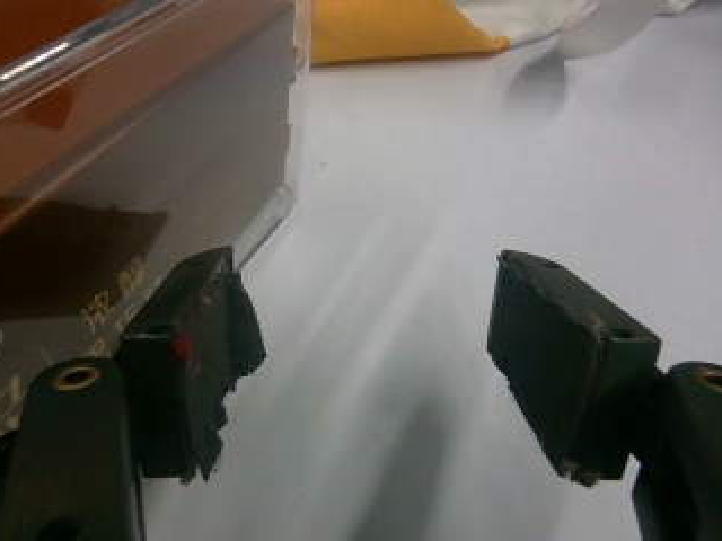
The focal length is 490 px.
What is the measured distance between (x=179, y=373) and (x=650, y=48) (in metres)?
0.279

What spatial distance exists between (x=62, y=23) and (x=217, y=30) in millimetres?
30

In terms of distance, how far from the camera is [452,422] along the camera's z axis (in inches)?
4.70

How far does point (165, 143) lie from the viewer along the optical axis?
85 millimetres

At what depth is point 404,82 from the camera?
203mm

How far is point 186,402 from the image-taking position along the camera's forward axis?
63 millimetres

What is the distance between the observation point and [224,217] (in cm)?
11.7

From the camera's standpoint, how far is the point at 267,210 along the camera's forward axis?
13.9 cm

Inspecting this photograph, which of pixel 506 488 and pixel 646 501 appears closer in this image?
pixel 646 501

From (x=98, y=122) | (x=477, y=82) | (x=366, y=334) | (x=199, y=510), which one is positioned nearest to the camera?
(x=98, y=122)

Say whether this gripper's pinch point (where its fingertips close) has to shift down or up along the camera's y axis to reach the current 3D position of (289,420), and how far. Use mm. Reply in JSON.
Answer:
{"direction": "down", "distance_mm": 33}

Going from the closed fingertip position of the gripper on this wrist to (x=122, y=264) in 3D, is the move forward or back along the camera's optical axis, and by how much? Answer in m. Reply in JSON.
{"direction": "back", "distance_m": 0.025}

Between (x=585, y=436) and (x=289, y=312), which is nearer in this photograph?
(x=585, y=436)

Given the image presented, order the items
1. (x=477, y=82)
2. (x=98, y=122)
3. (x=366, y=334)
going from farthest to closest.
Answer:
1. (x=477, y=82)
2. (x=366, y=334)
3. (x=98, y=122)

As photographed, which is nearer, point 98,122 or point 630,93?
point 98,122

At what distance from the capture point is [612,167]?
189 mm

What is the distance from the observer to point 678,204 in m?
0.181

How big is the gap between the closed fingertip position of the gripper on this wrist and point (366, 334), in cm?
2.3

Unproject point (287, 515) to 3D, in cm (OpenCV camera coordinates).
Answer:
(-1.5, 5.1, 10.1)

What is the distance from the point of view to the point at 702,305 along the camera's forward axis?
0.506ft

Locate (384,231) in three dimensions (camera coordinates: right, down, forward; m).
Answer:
(0.007, -0.012, 0.153)

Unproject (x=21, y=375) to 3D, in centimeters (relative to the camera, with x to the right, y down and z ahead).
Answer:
(-5.4, 1.7, 7.3)

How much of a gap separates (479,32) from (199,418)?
0.658ft

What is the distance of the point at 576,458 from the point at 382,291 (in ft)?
0.238

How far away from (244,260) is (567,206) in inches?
4.34

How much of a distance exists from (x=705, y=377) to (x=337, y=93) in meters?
0.159

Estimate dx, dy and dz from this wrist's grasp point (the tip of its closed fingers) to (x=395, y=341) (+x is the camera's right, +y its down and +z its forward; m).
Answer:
(0.008, 0.017, 0.018)
